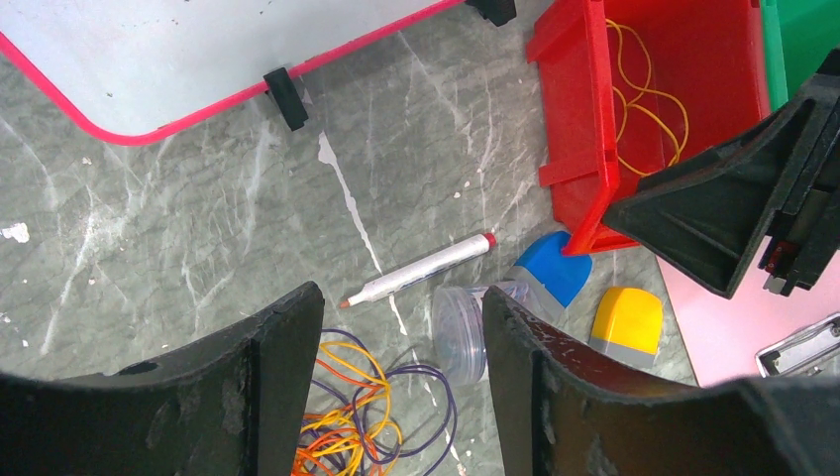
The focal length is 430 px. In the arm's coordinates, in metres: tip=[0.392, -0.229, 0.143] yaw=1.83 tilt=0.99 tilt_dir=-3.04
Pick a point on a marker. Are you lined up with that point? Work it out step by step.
Marker: pixel (476, 245)
Going straight down, the gripper lands at: (362, 283)
Offset right in the image ≈ 0.075 m
Offset up in the image ≈ 0.025 m
Image right, in the arm's axes = (cos(yaw), sin(yaw)) = (cos(1.83), sin(1.83)) = (-0.256, 0.967)
Image up, in the arm's axes = (-sin(yaw), cos(yaw)) = (-0.967, -0.256)
Move = offset right · image right + offset up · image up = 0.075 · (-0.256, 0.967) + 0.025 · (-0.967, -0.256) = (-0.043, 0.066) m
New position = tip + move = (0.392, -0.229) + (-0.043, 0.066) = (0.349, -0.163) m
Length of the move = √((-0.043)² + 0.066²) = 0.079 m
Lined up (within 0.02 m)? 0.079 ≥ 0.02, so no
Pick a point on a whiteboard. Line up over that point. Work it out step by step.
Whiteboard: pixel (141, 63)
Going straight down, the gripper lands at: (362, 283)
Offset right in the image ≈ -0.116 m
Offset up in the image ≈ 0.106 m
Image right, in the arm's axes = (cos(yaw), sin(yaw)) = (cos(1.83), sin(1.83)) = (-0.256, 0.967)
Image up, in the arm's axes = (-sin(yaw), cos(yaw)) = (-0.967, -0.256)
Move = offset right · image right + offset up · image up = -0.116 · (-0.256, 0.967) + 0.106 · (-0.967, -0.256) = (-0.073, -0.139) m
New position = tip + move = (0.392, -0.229) + (-0.073, -0.139) = (0.319, -0.368) m
Length of the move = √((-0.073)² + (-0.139)²) = 0.157 m
Lined up before moving (within 0.02 m)? 0.157 ≥ 0.02, so no
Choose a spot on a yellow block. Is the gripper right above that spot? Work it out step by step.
Yellow block: pixel (628, 317)
Going straight down, the gripper lands at: (362, 283)
Offset right in the image ≈ 0.185 m
Offset up in the image ≈ -0.024 m
Image right, in the arm's axes = (cos(yaw), sin(yaw)) = (cos(1.83), sin(1.83)) = (-0.256, 0.967)
Image up, in the arm's axes = (-sin(yaw), cos(yaw)) = (-0.967, -0.256)
Move = offset right · image right + offset up · image up = 0.185 · (-0.256, 0.967) + (-0.024) · (-0.967, -0.256) = (-0.024, 0.185) m
New position = tip + move = (0.392, -0.229) + (-0.024, 0.185) = (0.368, -0.044) m
Length of the move = √((-0.024)² + 0.185²) = 0.187 m
Lined up (within 0.02 m)? 0.187 ≥ 0.02, so no
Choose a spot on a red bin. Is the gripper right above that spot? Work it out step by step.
Red bin: pixel (701, 34)
Going straight down, the gripper lands at: (362, 283)
Offset right in the image ≈ 0.222 m
Offset up in the image ≈ 0.170 m
Image right, in the arm's axes = (cos(yaw), sin(yaw)) = (cos(1.83), sin(1.83)) = (-0.256, 0.967)
Image up, in the arm's axes = (-sin(yaw), cos(yaw)) = (-0.967, -0.256)
Move = offset right · image right + offset up · image up = 0.222 · (-0.256, 0.967) + 0.170 · (-0.967, -0.256) = (-0.221, 0.171) m
New position = tip + move = (0.392, -0.229) + (-0.221, 0.171) = (0.171, -0.058) m
Length of the move = √((-0.221)² + 0.171²) = 0.279 m
Lined up (within 0.02 m)? 0.279 ≥ 0.02, so no
